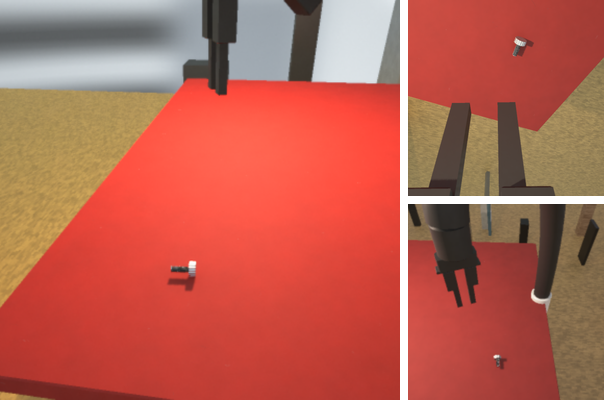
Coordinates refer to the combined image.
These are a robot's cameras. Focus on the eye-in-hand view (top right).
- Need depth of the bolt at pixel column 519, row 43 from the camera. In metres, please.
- 0.346 metres
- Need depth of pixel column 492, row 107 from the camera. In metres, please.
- 0.488 metres
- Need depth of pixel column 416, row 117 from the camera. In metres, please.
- 1.707 metres
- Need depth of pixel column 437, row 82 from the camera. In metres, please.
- 0.422 metres
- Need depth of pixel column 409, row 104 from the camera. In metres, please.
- 1.590 metres
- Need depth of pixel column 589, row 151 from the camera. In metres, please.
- 2.241 metres
